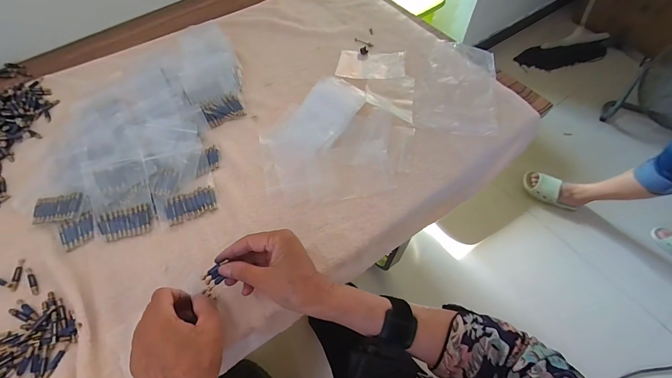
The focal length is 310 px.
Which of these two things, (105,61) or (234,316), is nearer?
(234,316)

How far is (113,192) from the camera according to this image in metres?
0.43

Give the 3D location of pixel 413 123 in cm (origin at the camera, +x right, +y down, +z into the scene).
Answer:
(12.1, -10.2, 49.0)

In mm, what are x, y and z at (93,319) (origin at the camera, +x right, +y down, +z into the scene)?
(-278, 150, 361)

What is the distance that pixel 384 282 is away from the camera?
114.5 centimetres

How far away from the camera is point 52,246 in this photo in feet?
1.34

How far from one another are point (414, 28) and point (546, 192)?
1033 mm

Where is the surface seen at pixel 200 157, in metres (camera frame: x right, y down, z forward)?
(-0.199, -0.046, 0.462)

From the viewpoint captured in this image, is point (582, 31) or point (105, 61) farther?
point (582, 31)

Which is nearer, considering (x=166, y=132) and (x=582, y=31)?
(x=166, y=132)

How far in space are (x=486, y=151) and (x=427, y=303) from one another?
2.795 feet

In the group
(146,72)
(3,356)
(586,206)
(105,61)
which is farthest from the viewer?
(586,206)

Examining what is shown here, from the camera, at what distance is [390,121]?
48.7cm

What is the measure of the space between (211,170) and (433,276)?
0.97 m

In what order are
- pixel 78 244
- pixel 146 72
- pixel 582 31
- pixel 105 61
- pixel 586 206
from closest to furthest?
pixel 78 244
pixel 146 72
pixel 105 61
pixel 586 206
pixel 582 31

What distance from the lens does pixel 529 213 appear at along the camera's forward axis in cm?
126.8

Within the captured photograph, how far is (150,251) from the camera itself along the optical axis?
40.6 centimetres

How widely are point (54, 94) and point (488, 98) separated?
75.6 cm

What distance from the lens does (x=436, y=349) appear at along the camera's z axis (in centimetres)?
33.4

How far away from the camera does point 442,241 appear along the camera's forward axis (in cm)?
119.9

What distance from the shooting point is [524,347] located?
0.32 m

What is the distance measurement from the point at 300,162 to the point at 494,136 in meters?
0.29

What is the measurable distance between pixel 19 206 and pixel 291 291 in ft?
1.42
